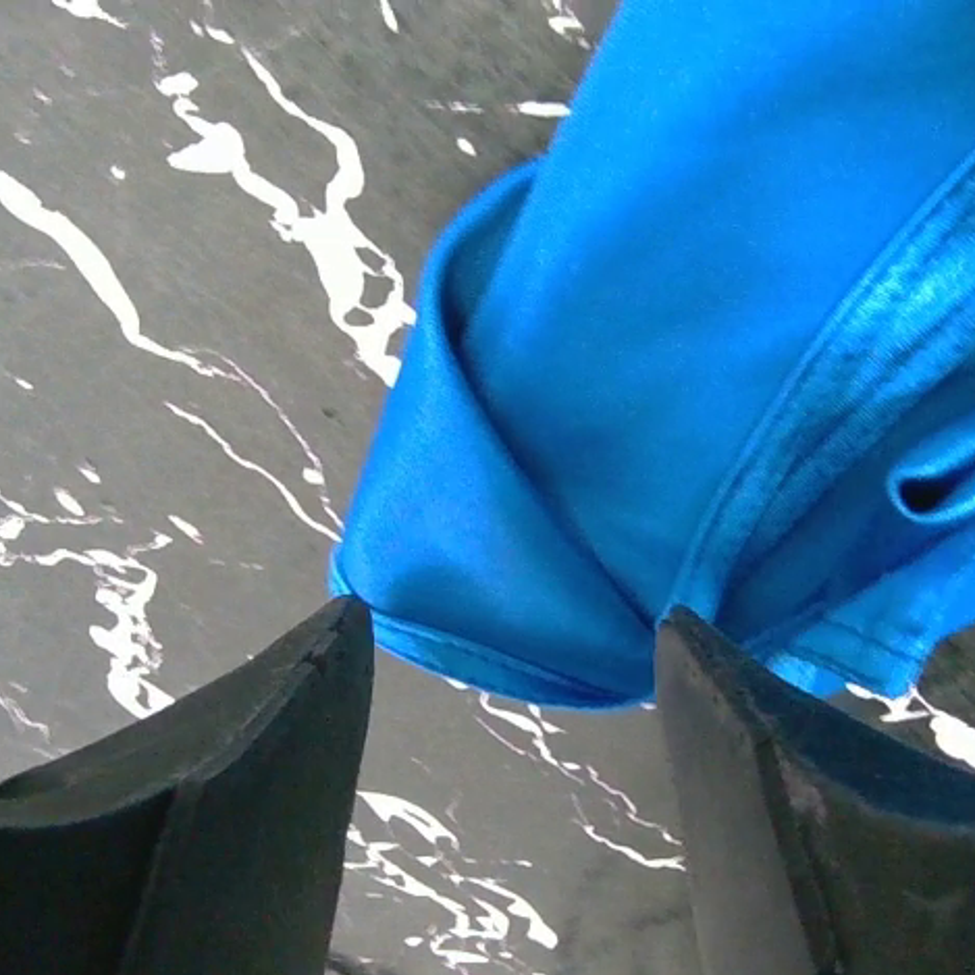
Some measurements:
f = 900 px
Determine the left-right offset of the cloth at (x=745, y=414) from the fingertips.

Centering the tool tip on the cloth at (x=745, y=414) calls for a sideways translation of 1.5 inches right.

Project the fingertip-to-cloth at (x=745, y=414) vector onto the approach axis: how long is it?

The forward distance from the fingertips along the approach axis to the cloth at (x=745, y=414) is 0.9 inches.

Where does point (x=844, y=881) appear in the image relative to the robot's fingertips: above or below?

In the image, point (x=844, y=881) is below the robot's fingertips.

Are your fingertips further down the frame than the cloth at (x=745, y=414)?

Yes.

